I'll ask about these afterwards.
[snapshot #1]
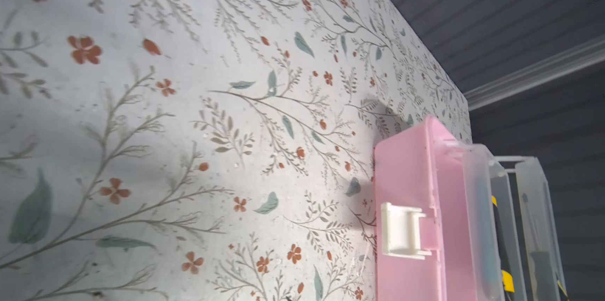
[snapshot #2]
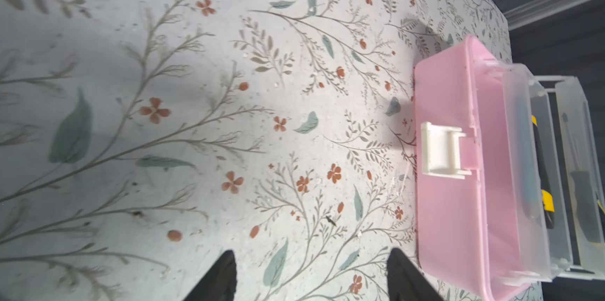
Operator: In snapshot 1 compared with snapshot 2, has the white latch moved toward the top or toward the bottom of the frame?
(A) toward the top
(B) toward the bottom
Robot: B
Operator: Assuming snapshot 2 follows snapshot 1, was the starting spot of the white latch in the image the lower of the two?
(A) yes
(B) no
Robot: A
